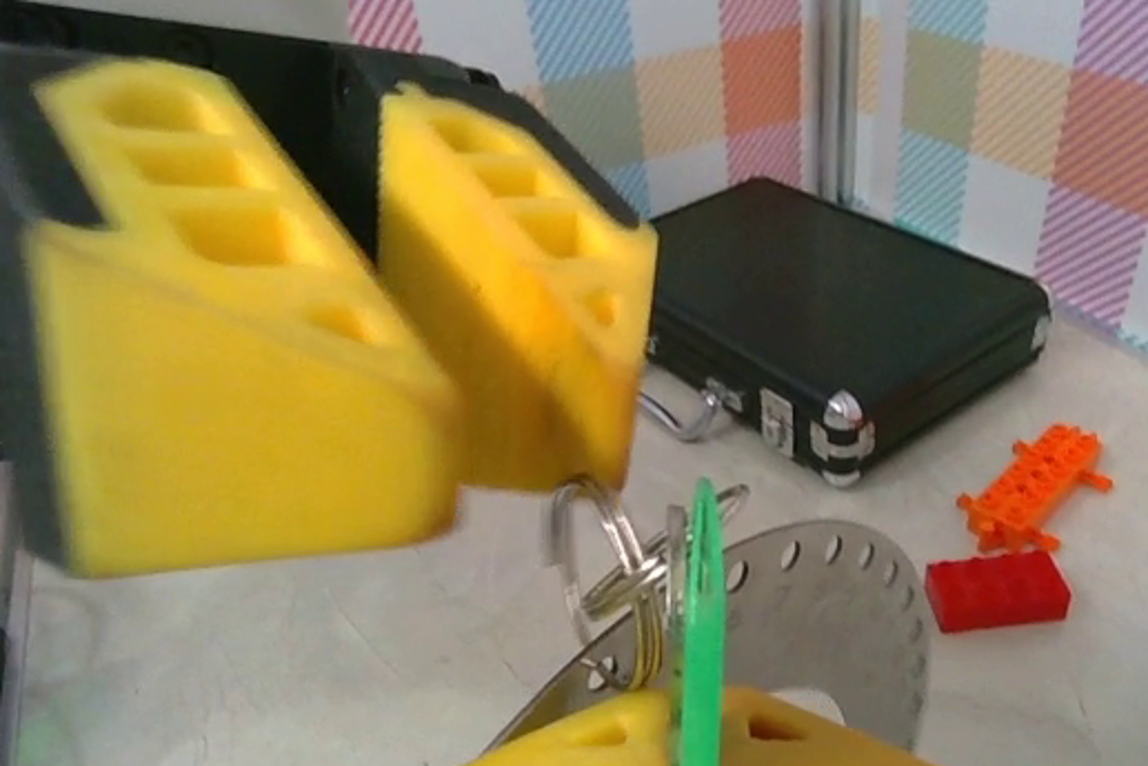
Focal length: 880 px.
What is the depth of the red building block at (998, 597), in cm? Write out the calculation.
Physical size ≈ 3.5 cm
Edge pixels: (993, 555), (1002, 626)
Size in the image = √((1002 - 993)² + (626 - 555)²) = 72 px
Distance from the camera = focal length · physical size / size in the image = 880 · 3.5 / 72 = 42.8 cm
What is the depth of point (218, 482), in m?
0.073
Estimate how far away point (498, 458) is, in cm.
11.4
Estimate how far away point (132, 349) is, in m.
0.068
